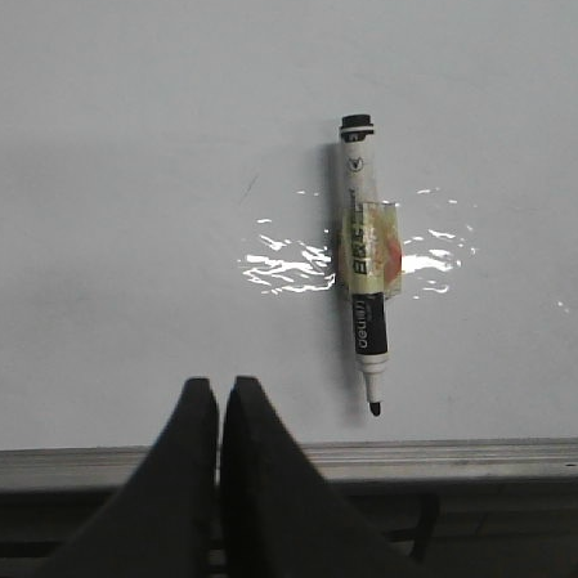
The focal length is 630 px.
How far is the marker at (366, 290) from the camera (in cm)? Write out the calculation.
Physical size ~ 13.6 cm
Opposite edges: (354, 115), (376, 415)
Apparent size = sqrt((376 - 354)**2 + (415 - 115)**2) = 301 px
Distance = focal length * physical size / apparent size = 630 * 13.6 / 301 = 28.5 cm
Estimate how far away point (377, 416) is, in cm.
31.1
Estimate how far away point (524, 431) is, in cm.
31.5
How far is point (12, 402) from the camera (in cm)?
30.2
